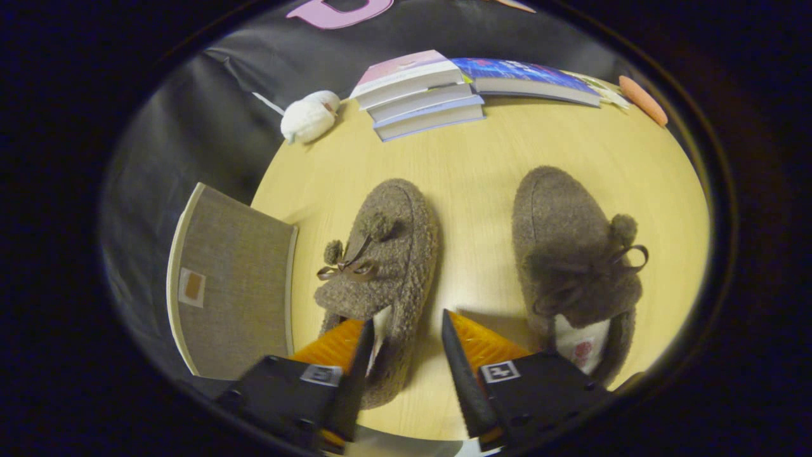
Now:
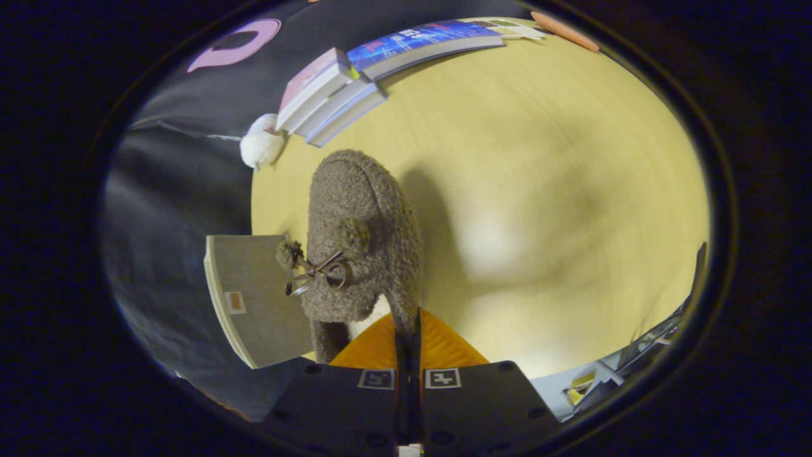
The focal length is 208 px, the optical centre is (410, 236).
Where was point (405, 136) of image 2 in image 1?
[504, 161]
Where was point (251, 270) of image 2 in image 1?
[233, 253]
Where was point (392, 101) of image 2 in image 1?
[489, 122]
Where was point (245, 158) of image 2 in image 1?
[283, 125]
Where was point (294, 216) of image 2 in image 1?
[315, 208]
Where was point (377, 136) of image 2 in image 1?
[468, 150]
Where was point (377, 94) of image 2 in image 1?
[478, 108]
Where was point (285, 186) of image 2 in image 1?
[316, 171]
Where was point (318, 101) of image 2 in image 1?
[415, 87]
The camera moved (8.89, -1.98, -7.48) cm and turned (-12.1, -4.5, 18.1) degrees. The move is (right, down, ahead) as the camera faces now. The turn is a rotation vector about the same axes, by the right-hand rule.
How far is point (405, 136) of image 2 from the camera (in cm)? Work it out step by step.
In image 1: (504, 161)
Lens distortion: too large to triangulate
Depth by eye ≈ 25.0 cm
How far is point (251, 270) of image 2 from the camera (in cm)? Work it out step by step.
In image 1: (233, 253)
Lens distortion: too large to triangulate
Depth by eye ≈ 27.7 cm
